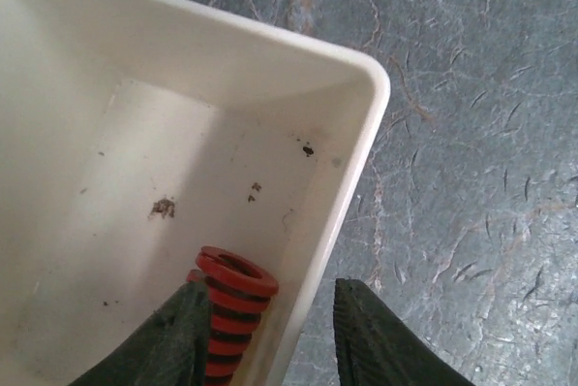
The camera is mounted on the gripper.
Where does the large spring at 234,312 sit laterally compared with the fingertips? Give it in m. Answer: 0.013 meters to the left
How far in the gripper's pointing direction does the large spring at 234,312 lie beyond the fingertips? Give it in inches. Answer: around 0.6 inches
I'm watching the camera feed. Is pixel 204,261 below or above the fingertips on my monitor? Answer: above
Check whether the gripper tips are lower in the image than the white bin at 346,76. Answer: yes
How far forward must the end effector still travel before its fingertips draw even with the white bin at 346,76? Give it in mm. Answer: around 19 millimeters
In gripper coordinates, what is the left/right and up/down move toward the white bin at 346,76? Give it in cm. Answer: 1.6 centimeters to the right, 5.6 centimeters up
